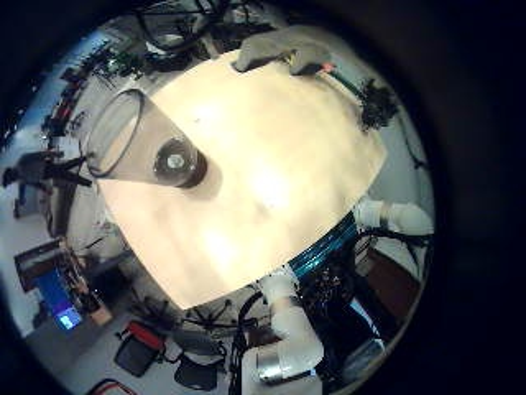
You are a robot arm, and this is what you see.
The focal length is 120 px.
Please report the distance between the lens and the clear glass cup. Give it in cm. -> 8.8 cm.
